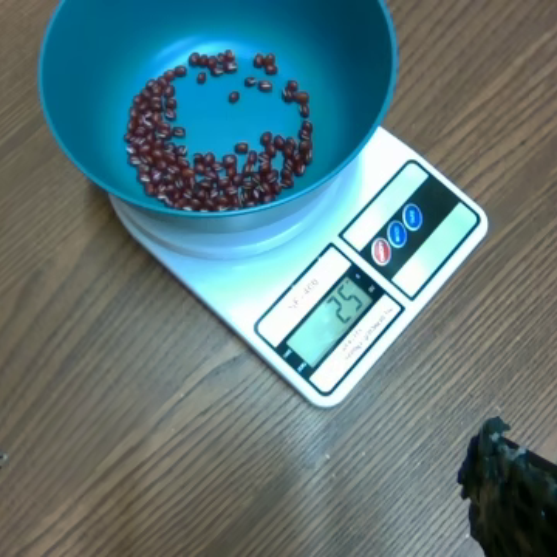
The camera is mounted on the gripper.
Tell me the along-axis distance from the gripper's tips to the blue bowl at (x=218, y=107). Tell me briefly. Looks like 0.236m.
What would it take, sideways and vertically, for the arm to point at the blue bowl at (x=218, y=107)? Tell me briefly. The move is 0.009m to the left and 0.034m up.
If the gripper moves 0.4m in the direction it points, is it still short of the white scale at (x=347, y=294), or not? no
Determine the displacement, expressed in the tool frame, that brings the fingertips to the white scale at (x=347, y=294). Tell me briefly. You'd move 0.063m to the right, 0.058m down and 0.177m forward.
